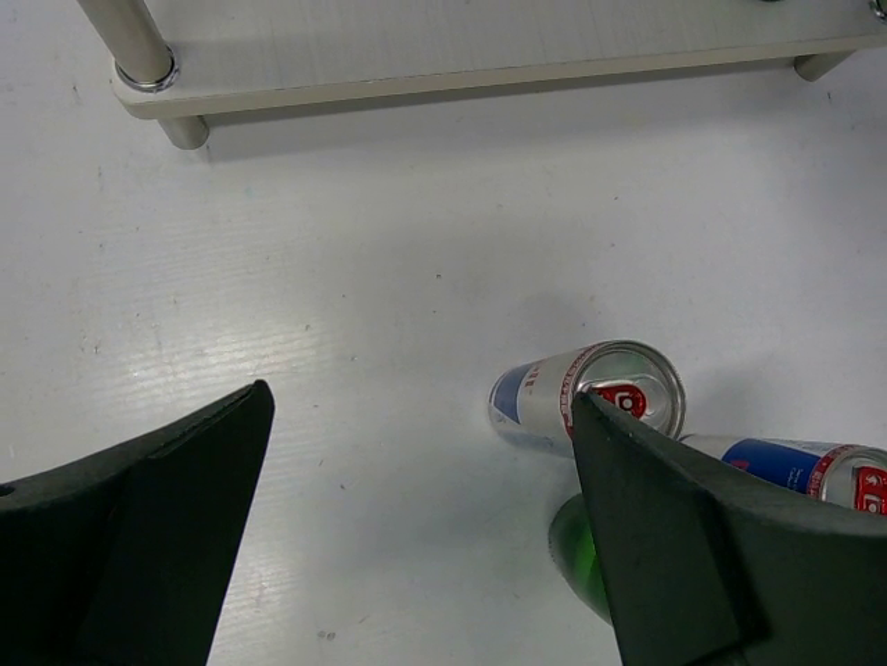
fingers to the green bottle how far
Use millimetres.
around 198 mm
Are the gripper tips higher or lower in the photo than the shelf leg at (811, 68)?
lower
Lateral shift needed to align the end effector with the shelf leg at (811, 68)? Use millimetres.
281 mm to the right
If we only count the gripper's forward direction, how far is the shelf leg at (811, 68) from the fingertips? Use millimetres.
around 336 mm
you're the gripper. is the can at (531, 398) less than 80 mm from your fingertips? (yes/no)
no
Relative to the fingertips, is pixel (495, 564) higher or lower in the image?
lower
